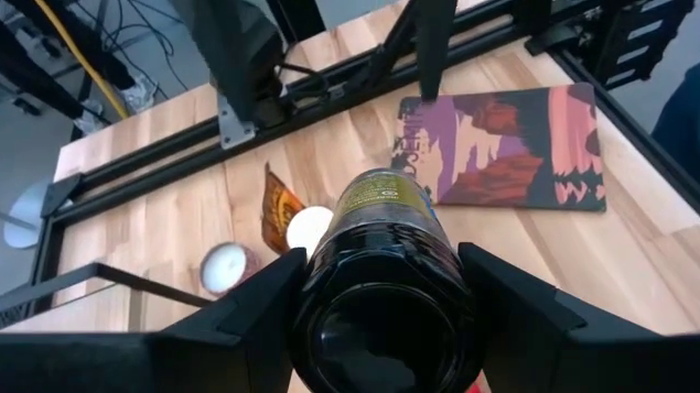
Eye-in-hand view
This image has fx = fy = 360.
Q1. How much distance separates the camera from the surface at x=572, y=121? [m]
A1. About 0.384 metres.

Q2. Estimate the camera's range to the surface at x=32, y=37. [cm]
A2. Close to 227.0 centimetres.

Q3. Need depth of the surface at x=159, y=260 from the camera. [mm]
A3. Depth: 458 millimetres.

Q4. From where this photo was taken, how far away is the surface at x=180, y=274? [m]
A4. It's about 0.438 metres away.

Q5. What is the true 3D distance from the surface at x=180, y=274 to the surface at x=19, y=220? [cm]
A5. About 180.1 centimetres apart.

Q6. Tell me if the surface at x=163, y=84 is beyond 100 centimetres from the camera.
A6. yes

